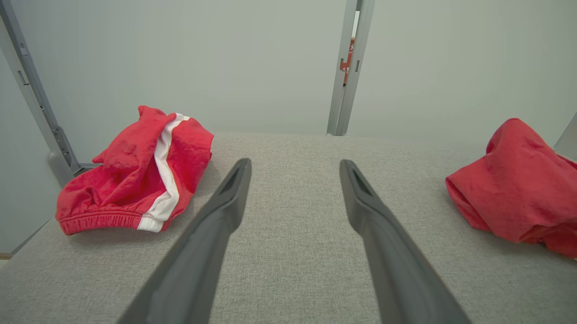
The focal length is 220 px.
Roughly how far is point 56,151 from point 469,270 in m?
0.917

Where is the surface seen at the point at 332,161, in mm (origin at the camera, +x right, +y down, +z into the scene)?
(76, 10, 382)

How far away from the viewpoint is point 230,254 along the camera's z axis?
224 mm

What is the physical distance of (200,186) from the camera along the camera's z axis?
1.013 ft

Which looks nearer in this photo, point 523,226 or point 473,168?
point 523,226

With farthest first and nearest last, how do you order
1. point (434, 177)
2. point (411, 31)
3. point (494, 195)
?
point (411, 31) → point (434, 177) → point (494, 195)

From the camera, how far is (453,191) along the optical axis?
29.6 centimetres

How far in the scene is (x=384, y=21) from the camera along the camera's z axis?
640 mm

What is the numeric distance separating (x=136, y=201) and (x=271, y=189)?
15.9 centimetres

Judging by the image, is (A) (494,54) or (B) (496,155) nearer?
(B) (496,155)

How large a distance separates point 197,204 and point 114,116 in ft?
2.288

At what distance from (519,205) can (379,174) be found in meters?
0.167

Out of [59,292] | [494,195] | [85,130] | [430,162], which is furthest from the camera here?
[85,130]

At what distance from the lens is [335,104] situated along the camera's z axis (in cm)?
76.0

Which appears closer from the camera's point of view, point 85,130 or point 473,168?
point 473,168

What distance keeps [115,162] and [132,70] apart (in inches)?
23.19

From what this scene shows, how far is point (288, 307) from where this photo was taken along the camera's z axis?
0.189 metres

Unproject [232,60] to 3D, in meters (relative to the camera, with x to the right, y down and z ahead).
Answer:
(-0.171, -0.293, 0.675)

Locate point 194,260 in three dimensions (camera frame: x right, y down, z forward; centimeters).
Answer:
(-2.6, 3.0, 6.1)

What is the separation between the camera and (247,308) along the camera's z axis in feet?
0.611

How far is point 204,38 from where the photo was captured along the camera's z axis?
0.641 m

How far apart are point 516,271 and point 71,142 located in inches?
47.09

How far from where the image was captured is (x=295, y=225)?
0.258 metres
